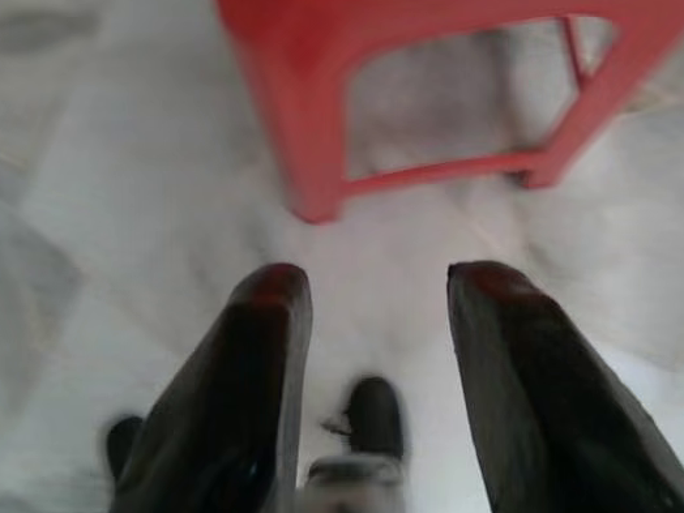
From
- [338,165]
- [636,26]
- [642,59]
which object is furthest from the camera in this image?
[338,165]

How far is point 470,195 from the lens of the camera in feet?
2.070

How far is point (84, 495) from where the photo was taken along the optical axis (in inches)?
25.63

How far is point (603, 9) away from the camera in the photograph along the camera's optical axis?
25.9 centimetres

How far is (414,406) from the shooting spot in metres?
0.619

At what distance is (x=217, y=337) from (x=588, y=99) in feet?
1.304

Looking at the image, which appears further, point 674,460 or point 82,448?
point 82,448

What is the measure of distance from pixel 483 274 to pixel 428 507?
23.68 inches

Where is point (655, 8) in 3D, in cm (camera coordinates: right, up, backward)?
(16.4, 13.0, -26.4)

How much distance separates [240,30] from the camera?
0.791ft

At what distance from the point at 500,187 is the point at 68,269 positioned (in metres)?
0.548

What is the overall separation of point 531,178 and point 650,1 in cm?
33.1

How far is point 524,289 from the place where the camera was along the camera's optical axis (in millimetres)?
79

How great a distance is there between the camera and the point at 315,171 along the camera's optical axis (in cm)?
45.5

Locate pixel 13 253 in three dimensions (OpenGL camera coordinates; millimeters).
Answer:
(-420, 4, -682)

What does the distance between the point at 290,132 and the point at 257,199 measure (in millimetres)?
306

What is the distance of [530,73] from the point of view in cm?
63.5

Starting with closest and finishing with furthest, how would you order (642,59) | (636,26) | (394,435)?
(636,26), (642,59), (394,435)

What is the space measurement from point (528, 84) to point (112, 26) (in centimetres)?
63.2

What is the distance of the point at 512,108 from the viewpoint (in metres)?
0.633

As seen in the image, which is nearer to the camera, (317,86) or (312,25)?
(312,25)

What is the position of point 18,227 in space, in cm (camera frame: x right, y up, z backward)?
(-42.1, 3.8, -69.4)

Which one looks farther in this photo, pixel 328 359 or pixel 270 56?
pixel 328 359
